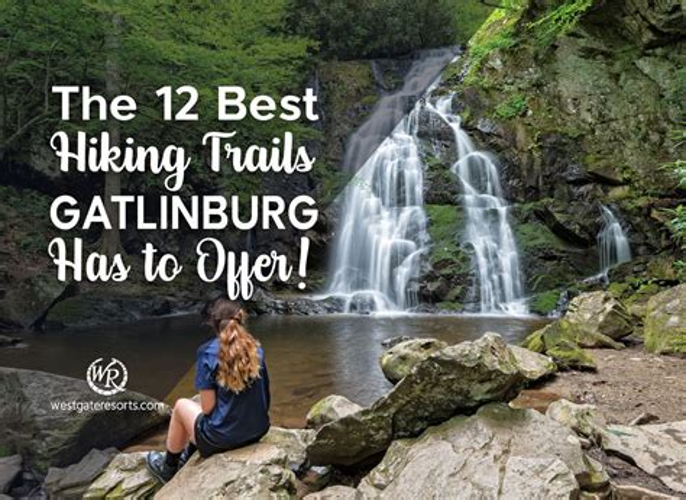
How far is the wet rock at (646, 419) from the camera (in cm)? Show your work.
Opposite edges: (630, 424), (658, 416)
Actual size ≈ 21.7 cm
Size in the image = √((658 − 630)² + (424 − 416)²) = 29 px
Focal length ≈ 570 px
Distance from the camera = focal length × actual size / size in the image = 570 × 21.7 / 29 = 426.5 cm
